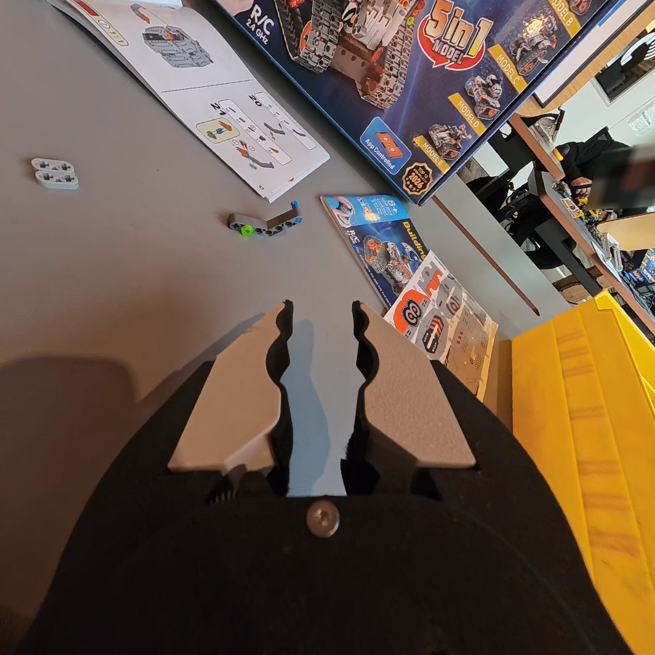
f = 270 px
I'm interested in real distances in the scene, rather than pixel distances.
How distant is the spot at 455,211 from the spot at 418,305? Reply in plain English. 0.261m
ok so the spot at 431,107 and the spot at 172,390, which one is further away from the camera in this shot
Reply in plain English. The spot at 431,107 is the farther one.
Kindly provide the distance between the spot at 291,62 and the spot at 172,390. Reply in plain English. I get 0.321m.
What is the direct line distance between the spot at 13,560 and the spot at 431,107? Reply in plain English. I get 0.396m.
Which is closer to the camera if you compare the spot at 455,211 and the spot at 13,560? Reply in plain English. The spot at 13,560, by the look of it.
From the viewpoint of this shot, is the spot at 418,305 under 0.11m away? No.
